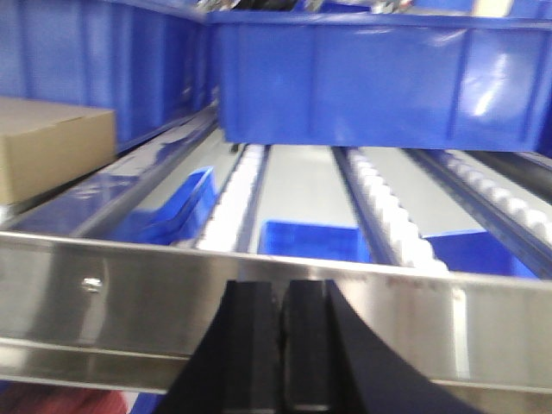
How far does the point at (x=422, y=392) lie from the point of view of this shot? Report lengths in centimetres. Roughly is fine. 7 cm
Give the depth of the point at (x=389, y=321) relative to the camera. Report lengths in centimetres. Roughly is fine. 24 cm
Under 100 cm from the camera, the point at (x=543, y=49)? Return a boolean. true
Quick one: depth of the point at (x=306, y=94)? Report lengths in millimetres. 584 mm
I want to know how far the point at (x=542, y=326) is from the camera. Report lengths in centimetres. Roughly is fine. 23 cm
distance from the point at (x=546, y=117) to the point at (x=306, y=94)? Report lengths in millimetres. 329 mm
